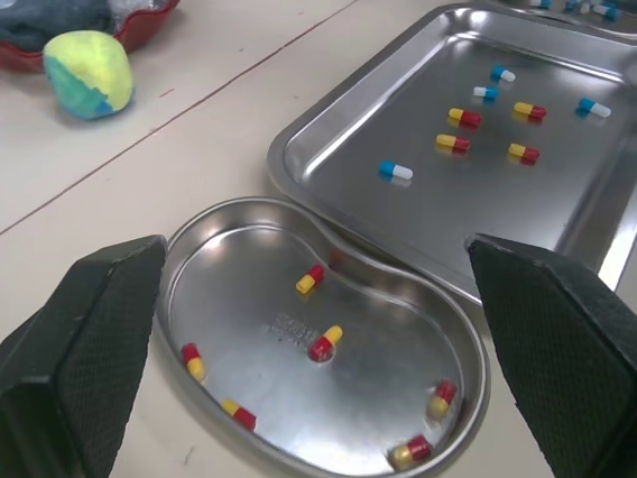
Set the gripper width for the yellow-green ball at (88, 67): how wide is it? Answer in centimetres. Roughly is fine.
About 6 cm

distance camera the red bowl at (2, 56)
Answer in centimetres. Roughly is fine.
About 37 cm

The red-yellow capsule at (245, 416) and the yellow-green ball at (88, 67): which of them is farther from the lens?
The yellow-green ball

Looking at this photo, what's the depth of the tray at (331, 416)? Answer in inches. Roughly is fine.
About 8 in

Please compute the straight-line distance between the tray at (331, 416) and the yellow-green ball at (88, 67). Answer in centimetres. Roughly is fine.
About 29 cm

